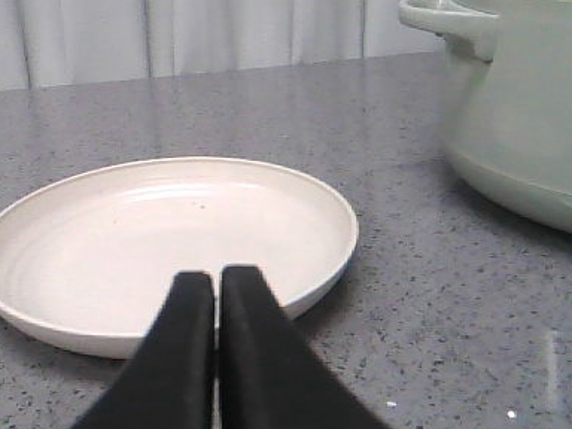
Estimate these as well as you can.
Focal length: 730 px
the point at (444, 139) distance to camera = 460 millimeters
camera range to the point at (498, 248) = 415 millimeters
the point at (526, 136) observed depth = 388 millimeters
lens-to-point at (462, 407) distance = 301 millimeters
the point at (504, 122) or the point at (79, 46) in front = the point at (504, 122)
